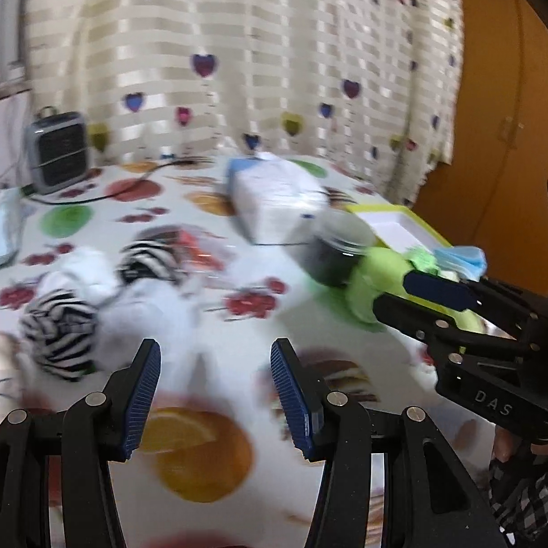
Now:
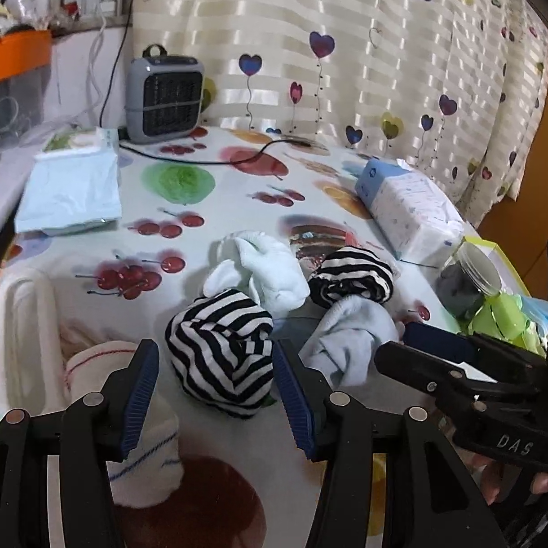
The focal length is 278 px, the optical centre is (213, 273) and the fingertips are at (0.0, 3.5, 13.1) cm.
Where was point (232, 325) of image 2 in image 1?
[49, 311]
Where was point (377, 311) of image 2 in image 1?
[161, 286]
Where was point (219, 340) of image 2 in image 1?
[44, 323]
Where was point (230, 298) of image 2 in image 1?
[53, 294]
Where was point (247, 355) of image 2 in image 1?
[67, 333]
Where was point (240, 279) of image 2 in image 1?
[65, 281]
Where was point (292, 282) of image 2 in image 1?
[101, 278]
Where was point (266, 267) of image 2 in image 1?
[77, 270]
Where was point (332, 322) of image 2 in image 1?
[122, 300]
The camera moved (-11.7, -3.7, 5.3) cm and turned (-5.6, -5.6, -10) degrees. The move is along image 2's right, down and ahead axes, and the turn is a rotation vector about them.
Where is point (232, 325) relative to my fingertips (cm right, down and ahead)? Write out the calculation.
Same point in image 1: (49, 311)
Lens distortion: too large to triangulate
Estimated depth ≈ 14.2 cm
Right of the camera = (x − centre x) × depth / focal length = (232 − 213) × 14.2 / 278 = 1.0 cm
Down from the camera = (y − centre y) × depth / focal length = (325 − 273) × 14.2 / 278 = 2.7 cm
From the fingertips = (right, down, depth) − fingertips = (1.0, 2.7, 14.2) − (0.0, 3.5, 13.1) = (1.0, -0.8, 1.1) cm
Between the fingers? maybe
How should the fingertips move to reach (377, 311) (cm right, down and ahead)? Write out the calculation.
Same point in image 1: (161, 286)
Lens distortion: too large to triangulate
Estimated depth ≈ 14.3 cm
Right of the camera ≈ 9.7 cm
Down from the camera ≈ 2.2 cm
From the fingertips = (right, down, depth) − fingertips = (9.7, 2.2, 14.3) − (0.0, 3.5, 13.1) = (9.7, -1.3, 1.2) cm
Between the fingers? no
